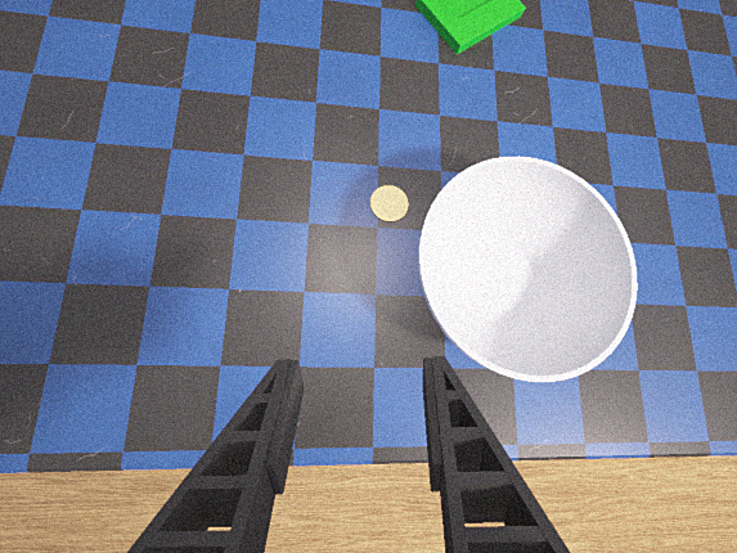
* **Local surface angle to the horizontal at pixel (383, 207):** 0°
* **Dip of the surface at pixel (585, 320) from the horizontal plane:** 59°
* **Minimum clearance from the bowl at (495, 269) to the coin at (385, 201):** 0.031 m
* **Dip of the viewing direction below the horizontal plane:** 77°
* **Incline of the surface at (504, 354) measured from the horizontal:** 55°
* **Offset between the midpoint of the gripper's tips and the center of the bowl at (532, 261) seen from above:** 0.110 m
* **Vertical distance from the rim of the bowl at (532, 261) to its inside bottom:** 0.050 m
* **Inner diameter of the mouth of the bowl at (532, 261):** 0.115 m
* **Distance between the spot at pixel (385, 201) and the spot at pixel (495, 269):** 0.082 m
